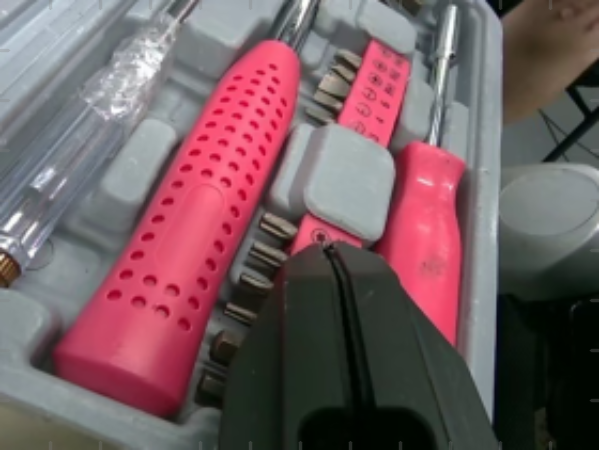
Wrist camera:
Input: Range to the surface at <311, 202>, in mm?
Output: 111 millimeters
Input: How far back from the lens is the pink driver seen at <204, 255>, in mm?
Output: 95 millimeters
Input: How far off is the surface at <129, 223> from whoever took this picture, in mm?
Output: 101 millimeters
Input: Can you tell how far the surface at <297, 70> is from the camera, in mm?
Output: 135 millimeters
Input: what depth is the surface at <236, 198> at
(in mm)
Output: 104 millimeters
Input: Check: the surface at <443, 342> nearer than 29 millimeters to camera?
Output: No
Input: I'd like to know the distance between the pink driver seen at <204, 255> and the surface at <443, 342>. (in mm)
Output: 48 millimeters
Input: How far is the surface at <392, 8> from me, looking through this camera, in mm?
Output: 178 millimeters
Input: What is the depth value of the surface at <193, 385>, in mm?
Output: 89 millimeters
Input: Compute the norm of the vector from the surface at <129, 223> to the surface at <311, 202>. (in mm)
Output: 39 millimeters
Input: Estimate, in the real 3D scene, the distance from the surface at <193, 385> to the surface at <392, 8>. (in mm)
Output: 149 millimeters
